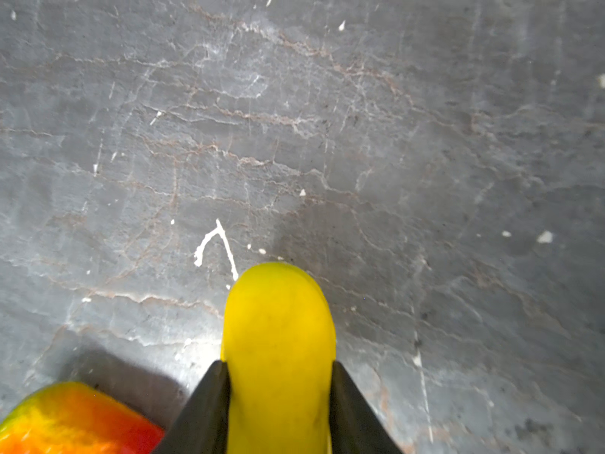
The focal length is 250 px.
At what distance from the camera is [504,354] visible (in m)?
0.124

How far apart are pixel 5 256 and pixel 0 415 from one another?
0.283ft

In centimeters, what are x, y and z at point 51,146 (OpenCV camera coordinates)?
(-13.9, -4.1, 12.8)

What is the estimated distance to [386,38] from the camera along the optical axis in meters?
0.124

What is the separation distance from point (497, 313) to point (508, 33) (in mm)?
119

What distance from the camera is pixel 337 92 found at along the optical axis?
125 mm

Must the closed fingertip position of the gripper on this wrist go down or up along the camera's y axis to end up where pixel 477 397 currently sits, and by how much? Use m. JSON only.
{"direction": "down", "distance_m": 0.023}

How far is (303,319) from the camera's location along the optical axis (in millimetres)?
83

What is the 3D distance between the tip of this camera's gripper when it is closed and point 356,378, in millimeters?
50

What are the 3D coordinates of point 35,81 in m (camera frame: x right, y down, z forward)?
(-0.149, -0.076, 0.128)

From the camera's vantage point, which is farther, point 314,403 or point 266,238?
point 266,238

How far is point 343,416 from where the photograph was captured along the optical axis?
7.1 cm

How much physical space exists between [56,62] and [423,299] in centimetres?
22.4

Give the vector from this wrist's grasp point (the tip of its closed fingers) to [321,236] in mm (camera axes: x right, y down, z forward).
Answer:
(18, -46, 31)

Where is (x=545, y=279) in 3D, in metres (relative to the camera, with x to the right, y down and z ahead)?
(0.108, 0.022, 0.123)

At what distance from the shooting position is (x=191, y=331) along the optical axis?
12.7 cm

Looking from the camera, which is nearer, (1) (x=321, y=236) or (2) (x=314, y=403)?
(2) (x=314, y=403)

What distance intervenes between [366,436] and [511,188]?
11.8cm

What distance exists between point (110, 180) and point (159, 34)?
7.7cm

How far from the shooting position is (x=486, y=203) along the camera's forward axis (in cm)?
12.4

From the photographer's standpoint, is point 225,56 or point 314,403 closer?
point 314,403

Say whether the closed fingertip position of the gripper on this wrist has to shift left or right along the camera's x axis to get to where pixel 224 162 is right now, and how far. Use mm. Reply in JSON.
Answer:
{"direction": "left", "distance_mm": 31}

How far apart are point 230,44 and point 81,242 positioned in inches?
4.97

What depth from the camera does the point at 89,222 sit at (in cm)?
12.8

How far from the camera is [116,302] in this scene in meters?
0.128
